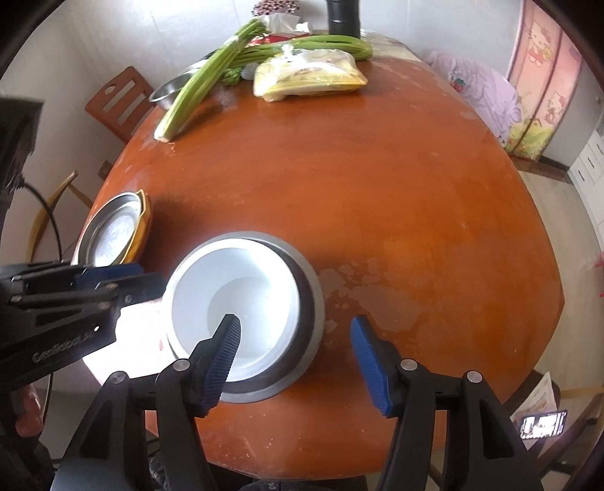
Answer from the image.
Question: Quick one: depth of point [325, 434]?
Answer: The distance from the camera to point [325, 434] comes out to 16.2 centimetres.

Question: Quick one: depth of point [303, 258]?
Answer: The distance from the camera to point [303, 258] comes out to 18.6 centimetres.

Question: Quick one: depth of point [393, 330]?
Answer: The distance from the camera to point [393, 330] comes out to 19.4 centimetres.

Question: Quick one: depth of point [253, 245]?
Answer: The distance from the camera to point [253, 245] comes out to 17.6 centimetres.

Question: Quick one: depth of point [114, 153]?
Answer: The distance from the camera to point [114, 153] comes out to 93.3 centimetres.

